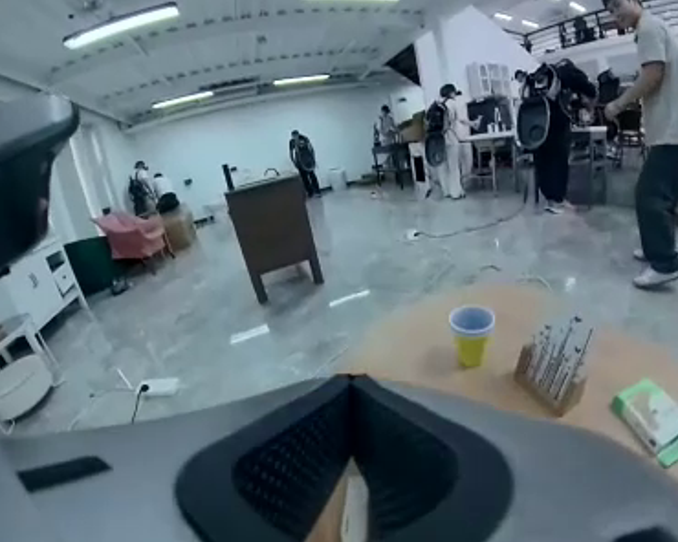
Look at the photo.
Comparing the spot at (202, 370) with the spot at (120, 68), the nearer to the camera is the spot at (202, 370).
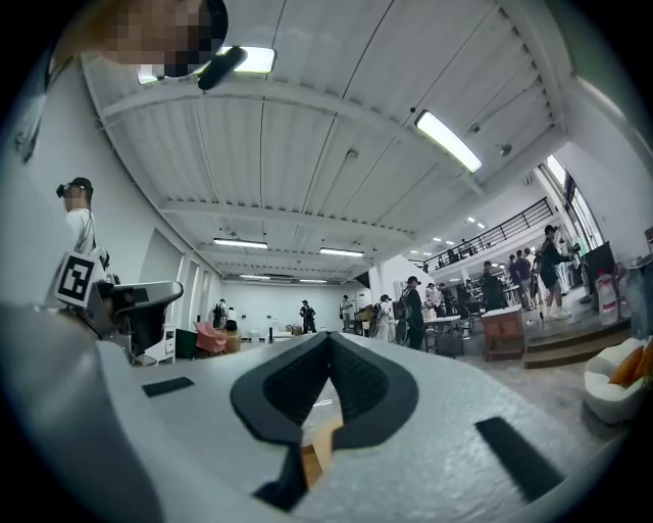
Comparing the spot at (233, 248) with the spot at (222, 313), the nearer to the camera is the spot at (233, 248).
